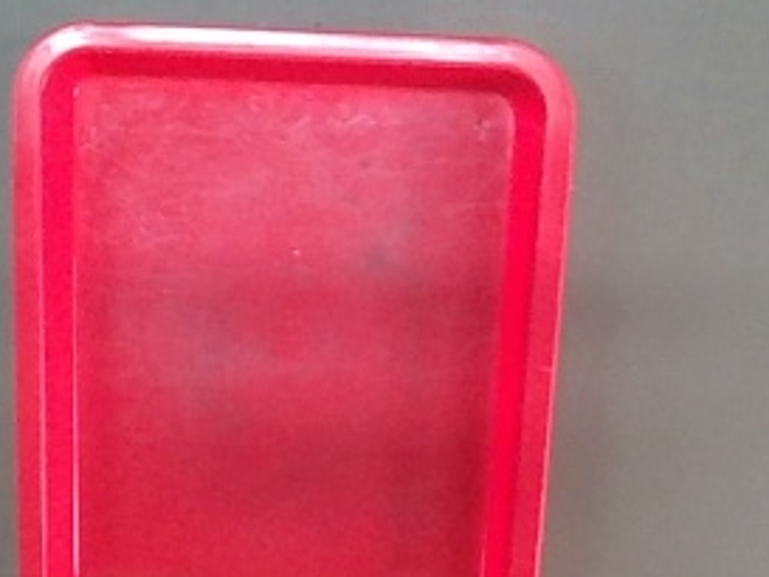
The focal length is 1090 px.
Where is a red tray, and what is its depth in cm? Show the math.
Position in the image: (294, 237)
Edges: (19, 348), (554, 369)
Size in the image = √((554 - 19)² + (369 - 348)²) = 535 px
True size ≈ 26.2 cm
Distance = focal length · true size / size in the image = 1090 · 26.2 / 535 = 53.4 cm
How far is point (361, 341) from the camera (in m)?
0.559
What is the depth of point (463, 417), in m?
0.566
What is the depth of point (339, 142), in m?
0.539
